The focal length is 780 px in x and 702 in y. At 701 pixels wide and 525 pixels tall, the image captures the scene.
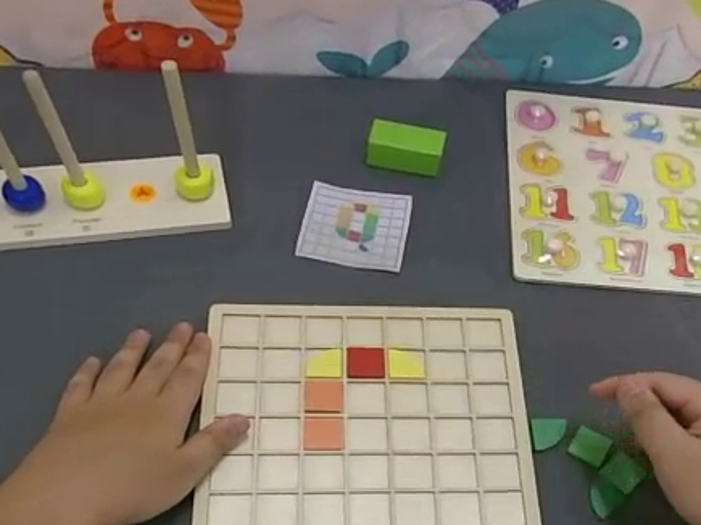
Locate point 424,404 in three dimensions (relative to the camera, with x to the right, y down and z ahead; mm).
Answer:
(51, 110, 537)

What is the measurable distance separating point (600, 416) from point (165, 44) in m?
0.504

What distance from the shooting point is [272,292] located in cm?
59.2

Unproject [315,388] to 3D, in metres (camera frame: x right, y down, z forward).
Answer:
(-0.025, 0.097, 0.540)

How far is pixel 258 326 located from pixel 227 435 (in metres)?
0.106

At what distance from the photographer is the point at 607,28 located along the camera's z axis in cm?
71.6

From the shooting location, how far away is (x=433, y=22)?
706 mm

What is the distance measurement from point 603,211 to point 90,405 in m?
0.432

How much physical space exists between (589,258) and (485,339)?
4.87 inches

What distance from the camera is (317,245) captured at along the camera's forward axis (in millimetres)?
624

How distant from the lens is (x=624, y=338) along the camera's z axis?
575 mm

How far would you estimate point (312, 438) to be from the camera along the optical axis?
1.698ft

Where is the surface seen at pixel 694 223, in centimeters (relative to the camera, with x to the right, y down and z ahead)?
(28.9, -3.7, 65.0)

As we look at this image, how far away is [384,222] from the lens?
642 millimetres

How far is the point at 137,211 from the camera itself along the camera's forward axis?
636 millimetres

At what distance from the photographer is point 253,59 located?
74.1cm
